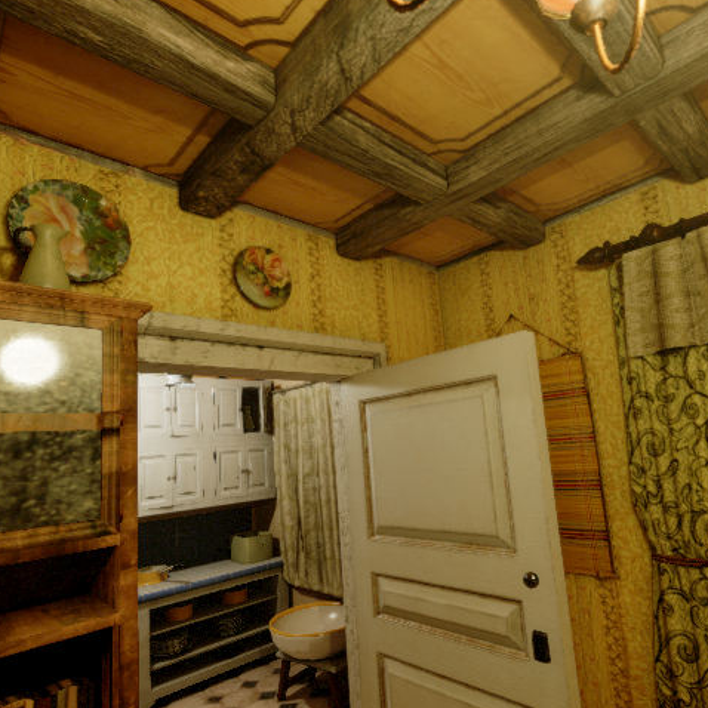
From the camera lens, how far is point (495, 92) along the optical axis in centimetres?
169

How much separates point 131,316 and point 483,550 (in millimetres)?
1511

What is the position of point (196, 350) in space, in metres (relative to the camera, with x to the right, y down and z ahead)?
(-0.64, -0.01, 1.99)

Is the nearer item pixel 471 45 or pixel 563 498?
pixel 471 45

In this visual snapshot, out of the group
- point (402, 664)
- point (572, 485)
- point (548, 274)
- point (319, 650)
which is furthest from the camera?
point (319, 650)

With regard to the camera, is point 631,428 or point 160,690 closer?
point 631,428

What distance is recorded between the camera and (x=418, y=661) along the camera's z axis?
1997 millimetres

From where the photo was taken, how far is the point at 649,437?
2.02 meters

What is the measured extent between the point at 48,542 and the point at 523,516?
1.47 m

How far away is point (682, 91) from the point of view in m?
1.53

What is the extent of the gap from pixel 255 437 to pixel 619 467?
10.4 ft

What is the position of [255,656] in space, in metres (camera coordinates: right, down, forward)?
(-0.81, 2.54, 3.89)

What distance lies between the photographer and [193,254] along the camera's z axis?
6.93ft

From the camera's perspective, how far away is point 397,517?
217 cm

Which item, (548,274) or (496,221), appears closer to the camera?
(496,221)

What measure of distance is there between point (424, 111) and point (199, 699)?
408cm

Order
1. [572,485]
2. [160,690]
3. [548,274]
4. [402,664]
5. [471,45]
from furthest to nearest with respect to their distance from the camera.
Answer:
[160,690]
[548,274]
[572,485]
[402,664]
[471,45]

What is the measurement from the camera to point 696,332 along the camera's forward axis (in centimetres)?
191

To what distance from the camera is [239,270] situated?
7.25ft

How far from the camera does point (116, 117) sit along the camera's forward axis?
5.74 ft

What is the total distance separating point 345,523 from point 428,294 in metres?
1.55

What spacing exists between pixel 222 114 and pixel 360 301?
3.96ft

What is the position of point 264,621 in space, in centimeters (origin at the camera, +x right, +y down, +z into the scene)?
(-80, 242, 421)
